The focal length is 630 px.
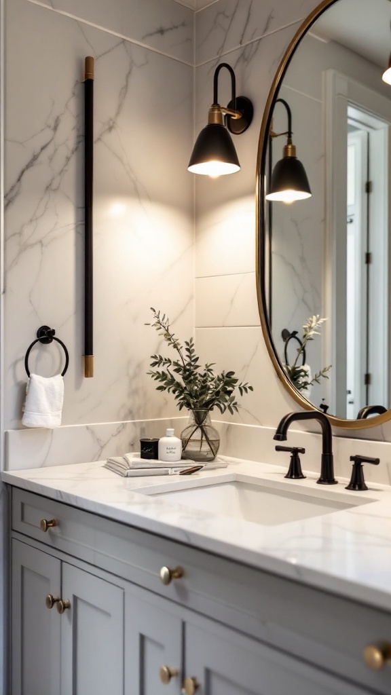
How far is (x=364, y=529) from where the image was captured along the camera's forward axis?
4.01 ft

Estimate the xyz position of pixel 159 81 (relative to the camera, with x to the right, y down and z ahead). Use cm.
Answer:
(-13, -93, 220)

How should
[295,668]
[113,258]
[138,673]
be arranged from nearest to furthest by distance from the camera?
1. [295,668]
2. [138,673]
3. [113,258]

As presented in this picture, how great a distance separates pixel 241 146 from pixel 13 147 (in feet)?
2.44

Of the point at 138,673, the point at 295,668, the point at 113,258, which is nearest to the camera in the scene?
the point at 295,668

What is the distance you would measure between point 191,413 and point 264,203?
0.71 meters

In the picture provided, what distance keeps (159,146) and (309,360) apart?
94cm

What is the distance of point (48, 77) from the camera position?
6.24ft

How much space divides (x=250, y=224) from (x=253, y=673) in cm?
138

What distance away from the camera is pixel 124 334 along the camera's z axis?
2.09 m

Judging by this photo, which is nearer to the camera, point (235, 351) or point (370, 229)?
point (370, 229)

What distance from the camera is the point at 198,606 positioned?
121 cm

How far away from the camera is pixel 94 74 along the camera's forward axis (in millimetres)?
1998

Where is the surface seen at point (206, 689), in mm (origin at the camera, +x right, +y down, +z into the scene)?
(21, 651, 1199)

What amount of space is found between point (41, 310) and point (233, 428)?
74cm

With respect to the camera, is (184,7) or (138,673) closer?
(138,673)

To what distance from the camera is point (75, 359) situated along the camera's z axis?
196cm

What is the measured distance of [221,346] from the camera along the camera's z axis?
7.19 ft

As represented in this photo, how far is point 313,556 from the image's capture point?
1.05 m

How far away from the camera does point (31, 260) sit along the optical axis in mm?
1864

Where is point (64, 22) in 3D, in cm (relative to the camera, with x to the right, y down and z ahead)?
(-40, -100, 194)

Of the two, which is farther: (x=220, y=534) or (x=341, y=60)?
(x=341, y=60)

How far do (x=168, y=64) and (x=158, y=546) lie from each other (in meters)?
1.69
